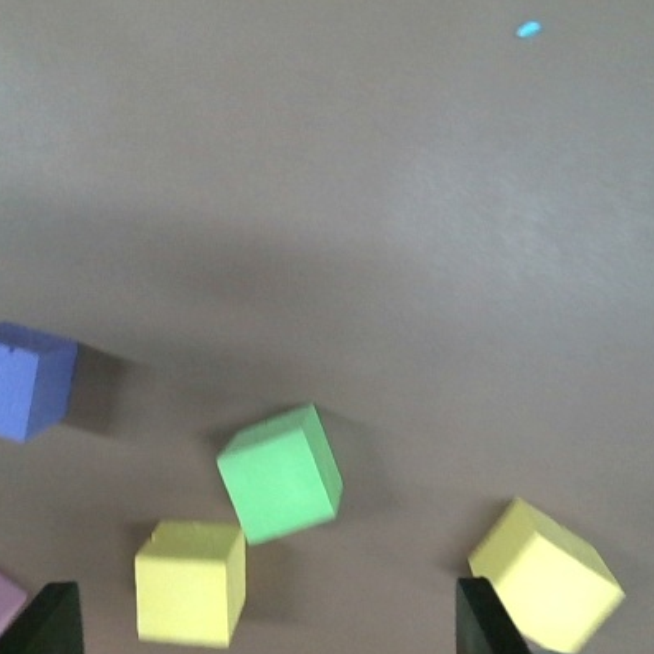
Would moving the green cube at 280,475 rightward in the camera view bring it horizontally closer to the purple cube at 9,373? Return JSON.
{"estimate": "no"}
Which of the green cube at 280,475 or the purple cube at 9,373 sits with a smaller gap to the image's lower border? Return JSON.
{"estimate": "the green cube"}
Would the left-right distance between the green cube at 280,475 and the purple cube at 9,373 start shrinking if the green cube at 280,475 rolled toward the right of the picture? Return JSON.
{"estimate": "no"}
